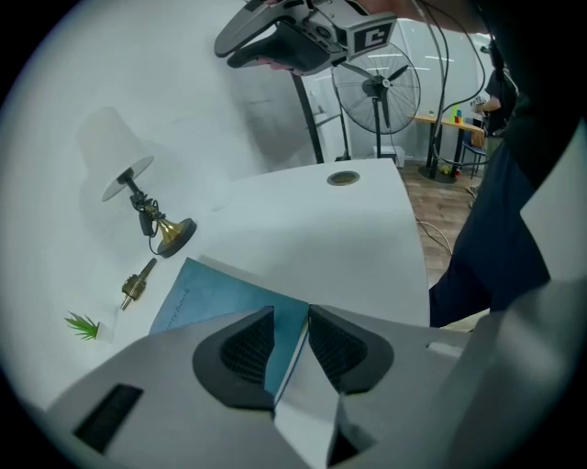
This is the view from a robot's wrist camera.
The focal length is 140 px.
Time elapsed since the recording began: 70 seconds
Question: Which sits closer to the camera, the surface at (319, 200) or the surface at (337, 213), in this frame?
Answer: the surface at (337, 213)

Question: What depth does the camera see the surface at (361, 233) at (mm)? Roughly is fine.
Answer: 164 millimeters

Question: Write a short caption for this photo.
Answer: A gripper reaches toward a blue book on a white table with a lamp and a small plant.

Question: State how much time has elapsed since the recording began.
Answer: 70 seconds have elapsed since the recording began.

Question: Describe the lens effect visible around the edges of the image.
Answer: Fisheye distortion with dark, rounded corners

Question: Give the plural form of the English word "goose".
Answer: Geese

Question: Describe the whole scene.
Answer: A gripper with dark ridged fingers is over a white table that holds a blue book or folder, a lamp with a white shade, a small brass-colored object and a little green plant. Another gripper-like device is held above the table at the top. In the background are a large black fan, a wooden-topped table and a person in dark clothing.

